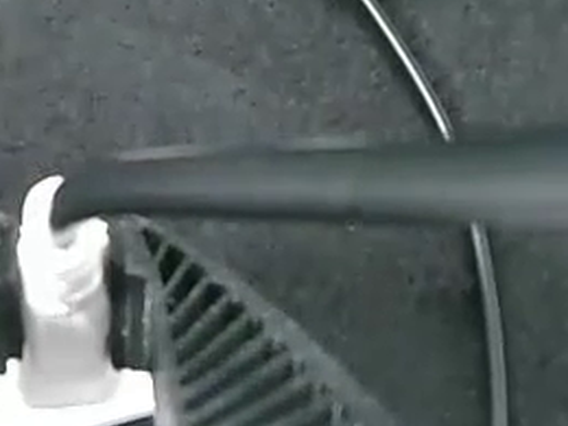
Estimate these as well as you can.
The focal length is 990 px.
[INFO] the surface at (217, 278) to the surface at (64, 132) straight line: 3 inches
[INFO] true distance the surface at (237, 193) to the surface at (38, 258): 2 inches
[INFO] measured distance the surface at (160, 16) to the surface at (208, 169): 4 inches
